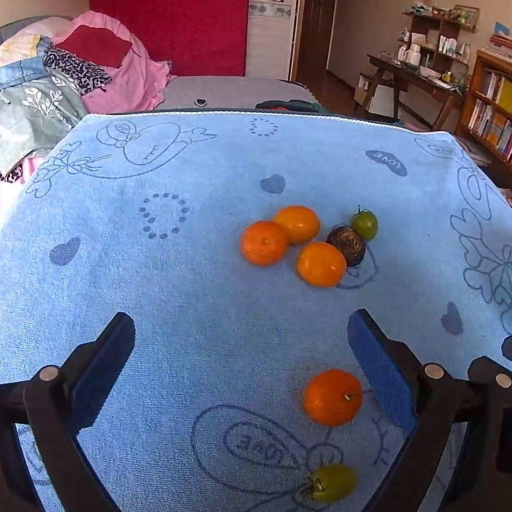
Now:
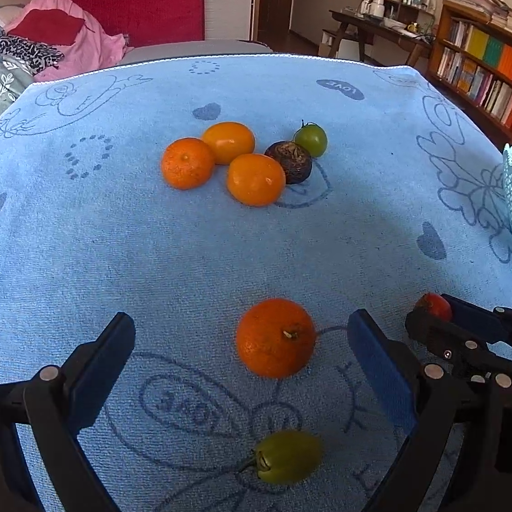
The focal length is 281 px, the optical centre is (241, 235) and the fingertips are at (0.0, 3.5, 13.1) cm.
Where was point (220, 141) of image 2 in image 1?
[291, 224]
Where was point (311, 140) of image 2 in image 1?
[365, 226]
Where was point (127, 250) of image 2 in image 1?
[212, 318]
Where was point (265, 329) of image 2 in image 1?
[324, 391]
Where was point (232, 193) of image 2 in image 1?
[301, 273]
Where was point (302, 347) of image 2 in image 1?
[350, 405]
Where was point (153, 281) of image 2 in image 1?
[236, 347]
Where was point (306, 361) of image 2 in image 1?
[352, 415]
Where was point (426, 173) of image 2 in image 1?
[455, 255]
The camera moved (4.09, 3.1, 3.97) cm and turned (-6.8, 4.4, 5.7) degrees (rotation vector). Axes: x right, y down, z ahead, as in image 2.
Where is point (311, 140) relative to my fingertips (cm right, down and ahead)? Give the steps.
Match in image 1: (365, 226)
Lens distortion: too large to triangulate
Depth by eye ≈ 22.9 cm
Right of the camera ≈ 6.1 cm
Down from the camera ≈ -8.2 cm
Offset = (right, down, depth) − fingertips = (6.1, -8.2, 22.9) − (0.0, 3.5, 13.1) = (6.1, -11.7, 9.8) cm
Between the fingers? no
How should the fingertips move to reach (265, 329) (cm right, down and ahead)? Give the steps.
Match in image 1: (324, 391)
Lens distortion: too large to triangulate
Depth by eye ≈ 11.9 cm
Right of the camera ≈ 1.1 cm
Down from the camera ≈ 4.2 cm
Offset = (right, down, depth) − fingertips = (1.1, 4.2, 11.9) − (0.0, 3.5, 13.1) = (1.1, 0.7, -1.2) cm
Between the fingers? yes
